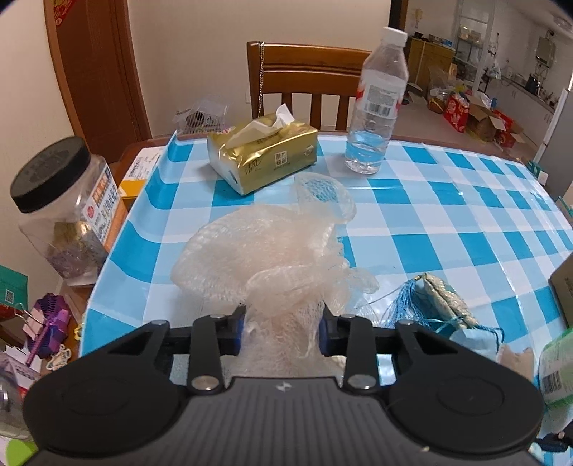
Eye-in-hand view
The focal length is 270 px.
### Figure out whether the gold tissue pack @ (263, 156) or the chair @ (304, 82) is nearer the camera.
gold tissue pack

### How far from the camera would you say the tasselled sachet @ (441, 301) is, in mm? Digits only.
222

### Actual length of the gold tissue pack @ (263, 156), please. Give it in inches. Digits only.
6.1

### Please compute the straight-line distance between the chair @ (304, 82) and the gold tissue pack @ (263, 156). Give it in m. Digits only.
0.484

